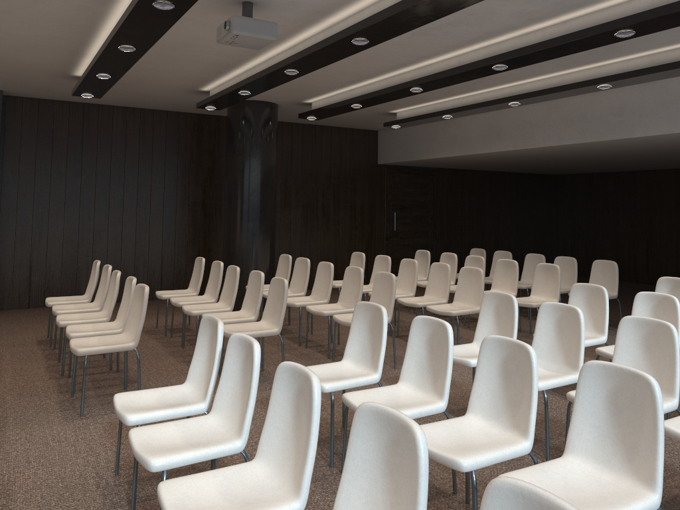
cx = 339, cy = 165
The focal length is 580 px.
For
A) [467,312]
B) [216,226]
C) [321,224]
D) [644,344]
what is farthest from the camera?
[321,224]

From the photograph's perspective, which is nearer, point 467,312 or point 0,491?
point 0,491

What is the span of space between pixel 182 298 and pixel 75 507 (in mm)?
3881

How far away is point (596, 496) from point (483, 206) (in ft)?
37.4

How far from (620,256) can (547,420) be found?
10762 mm

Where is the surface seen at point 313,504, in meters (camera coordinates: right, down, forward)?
(-0.14, 1.77, 3.04)

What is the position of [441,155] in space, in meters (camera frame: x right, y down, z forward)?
(1.79, -0.17, 10.26)

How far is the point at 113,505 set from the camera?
3.00 metres

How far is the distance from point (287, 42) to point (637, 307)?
389 centimetres

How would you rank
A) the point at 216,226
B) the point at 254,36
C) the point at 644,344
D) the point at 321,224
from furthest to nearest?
the point at 321,224 → the point at 216,226 → the point at 254,36 → the point at 644,344

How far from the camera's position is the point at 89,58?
6421mm

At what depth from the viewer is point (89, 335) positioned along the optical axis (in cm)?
488

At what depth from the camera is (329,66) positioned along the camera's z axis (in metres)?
6.61

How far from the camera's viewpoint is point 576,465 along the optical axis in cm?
247

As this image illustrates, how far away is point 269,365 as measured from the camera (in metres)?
5.70

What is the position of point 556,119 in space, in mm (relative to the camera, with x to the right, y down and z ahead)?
(3041, -644, 8162)

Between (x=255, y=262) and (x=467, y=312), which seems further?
(x=255, y=262)

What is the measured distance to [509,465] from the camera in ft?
11.6

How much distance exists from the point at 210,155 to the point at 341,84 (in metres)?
3.59

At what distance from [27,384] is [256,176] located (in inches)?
170

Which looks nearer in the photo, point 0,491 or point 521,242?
point 0,491

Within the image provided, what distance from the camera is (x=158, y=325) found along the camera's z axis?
757cm

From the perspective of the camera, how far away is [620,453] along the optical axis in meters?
2.40
